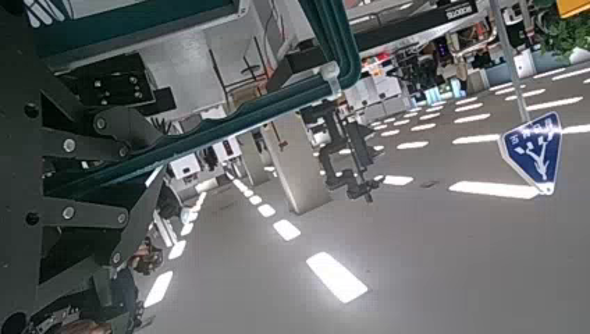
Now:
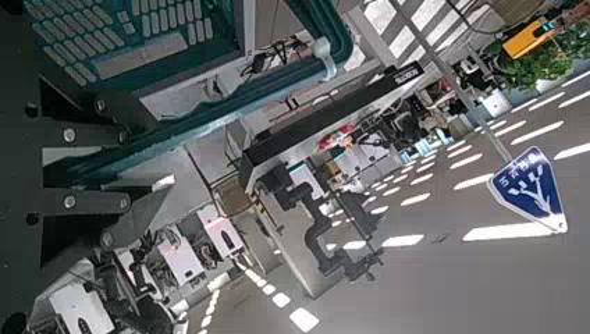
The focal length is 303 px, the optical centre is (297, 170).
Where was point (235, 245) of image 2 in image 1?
[234, 152]
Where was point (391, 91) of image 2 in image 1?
[439, 25]
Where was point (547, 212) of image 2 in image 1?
[541, 174]
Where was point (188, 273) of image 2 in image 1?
[186, 169]
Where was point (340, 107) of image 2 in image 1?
[385, 32]
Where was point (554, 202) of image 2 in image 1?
[550, 168]
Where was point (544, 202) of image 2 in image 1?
[543, 165]
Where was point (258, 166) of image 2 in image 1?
[297, 74]
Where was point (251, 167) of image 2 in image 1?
[289, 74]
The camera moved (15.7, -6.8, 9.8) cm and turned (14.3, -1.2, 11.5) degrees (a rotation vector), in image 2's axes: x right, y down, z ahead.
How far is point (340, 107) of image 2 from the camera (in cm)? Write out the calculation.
Match in image 1: (385, 32)
Lens distortion: small
Corrected for the turn = (385, 32) rotated by (-14.3, 1.2, -11.5) degrees = (365, 101)
Parallax in x = 365 - 340 = 25 px
Pixels from centre = 365 - 297 = 68 px
Depth = (focal length × move right - pixels from centre × move ahead) / parallax = (303 × 15.7 - 68 × 9.8) / 25 = (4757.1 - 666.4) / 25 = 4090.7 / 25 = 163.6 cm
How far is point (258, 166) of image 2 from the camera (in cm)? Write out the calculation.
Match in image 1: (297, 74)
Lens distortion: small
Corrected for the turn = (297, 74) rotated by (-14.3, 1.2, -11.5) degrees = (292, 153)
Parallax in x = 292 - 258 = 34 px
Pixels from centre = 292 - 297 = -5 px
Depth = (focal length × move right - pixels from centre × move ahead) / parallax = (303 × 15.7 - (-5) × 9.8) / 34 = (4757.1 - (-49)) / 34 = 4806.1 / 34 = 141.4 cm
